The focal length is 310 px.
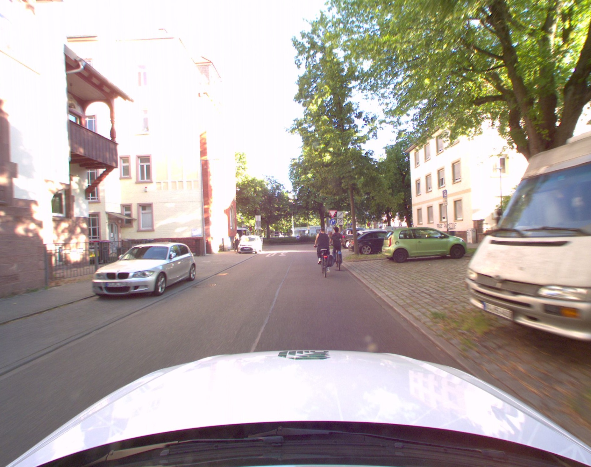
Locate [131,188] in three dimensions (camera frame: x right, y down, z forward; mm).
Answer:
(-13627, -3655, 25755)

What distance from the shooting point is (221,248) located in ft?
93.8

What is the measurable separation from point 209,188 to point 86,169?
10160mm

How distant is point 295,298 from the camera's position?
7.31 metres

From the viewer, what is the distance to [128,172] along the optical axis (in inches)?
1014

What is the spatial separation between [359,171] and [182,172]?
647 inches

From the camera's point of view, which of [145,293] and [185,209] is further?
[185,209]

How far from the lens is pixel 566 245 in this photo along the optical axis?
3.13 m

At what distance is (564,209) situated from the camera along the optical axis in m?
4.87

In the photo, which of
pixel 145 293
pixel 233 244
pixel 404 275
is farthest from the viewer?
pixel 233 244

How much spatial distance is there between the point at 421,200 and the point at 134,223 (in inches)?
1071

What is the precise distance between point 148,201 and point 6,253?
730 inches

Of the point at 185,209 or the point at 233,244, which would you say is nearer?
the point at 185,209

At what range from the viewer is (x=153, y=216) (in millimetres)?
25653

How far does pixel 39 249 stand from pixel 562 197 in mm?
12236

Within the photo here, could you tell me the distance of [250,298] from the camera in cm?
745

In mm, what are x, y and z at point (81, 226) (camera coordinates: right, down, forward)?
(-10844, -371, 15728)

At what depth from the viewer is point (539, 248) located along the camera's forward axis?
3391 millimetres

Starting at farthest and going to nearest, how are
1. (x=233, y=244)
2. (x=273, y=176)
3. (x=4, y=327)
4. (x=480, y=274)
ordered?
(x=273, y=176) > (x=233, y=244) > (x=4, y=327) > (x=480, y=274)

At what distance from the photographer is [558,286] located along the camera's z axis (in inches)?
121

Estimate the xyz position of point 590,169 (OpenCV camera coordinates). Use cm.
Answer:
(325, -69, 337)

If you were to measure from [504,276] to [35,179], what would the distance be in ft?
38.1

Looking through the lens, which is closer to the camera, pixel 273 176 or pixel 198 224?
pixel 198 224
